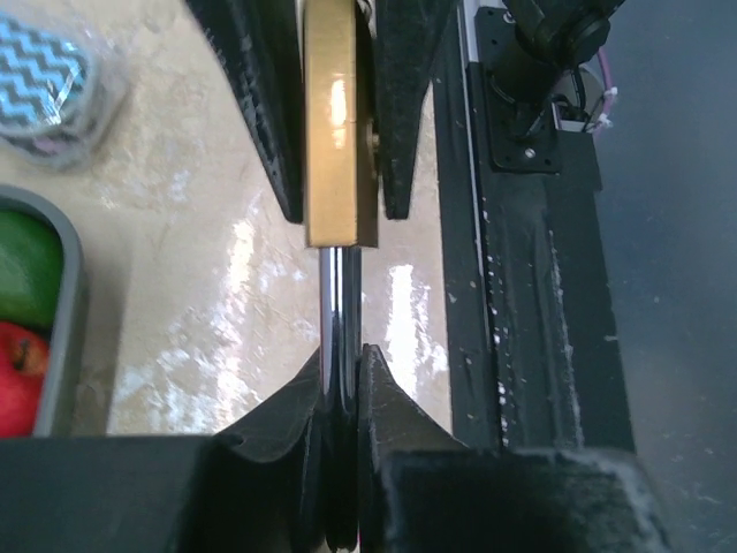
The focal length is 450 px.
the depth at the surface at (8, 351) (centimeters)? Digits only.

26.3

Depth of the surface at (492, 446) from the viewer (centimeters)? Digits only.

35.1

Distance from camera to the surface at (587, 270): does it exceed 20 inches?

Nope

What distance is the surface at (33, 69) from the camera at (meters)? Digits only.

0.321

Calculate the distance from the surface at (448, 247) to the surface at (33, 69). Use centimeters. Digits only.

34.4

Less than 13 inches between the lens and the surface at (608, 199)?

Nope

